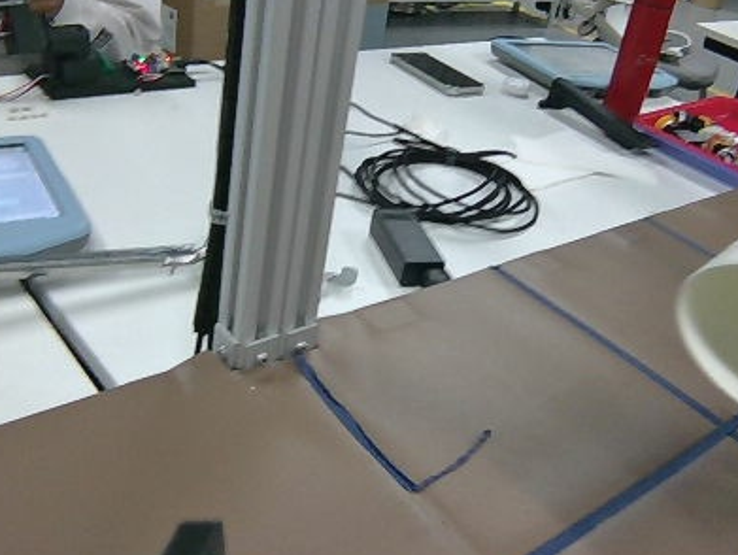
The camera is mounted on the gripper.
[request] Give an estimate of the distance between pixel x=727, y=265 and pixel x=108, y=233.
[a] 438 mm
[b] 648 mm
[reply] [b]
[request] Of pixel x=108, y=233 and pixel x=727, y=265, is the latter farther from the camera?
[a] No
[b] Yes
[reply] [a]
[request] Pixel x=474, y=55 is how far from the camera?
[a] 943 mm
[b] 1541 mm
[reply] [b]
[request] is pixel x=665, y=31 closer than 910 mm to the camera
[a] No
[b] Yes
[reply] [a]
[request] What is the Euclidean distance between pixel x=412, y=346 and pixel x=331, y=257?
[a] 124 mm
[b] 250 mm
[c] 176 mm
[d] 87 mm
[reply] [b]
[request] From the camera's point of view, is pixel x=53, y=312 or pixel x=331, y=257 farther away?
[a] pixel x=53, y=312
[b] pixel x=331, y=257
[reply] [b]
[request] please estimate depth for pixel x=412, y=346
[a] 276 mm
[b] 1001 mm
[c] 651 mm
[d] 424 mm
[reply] [c]
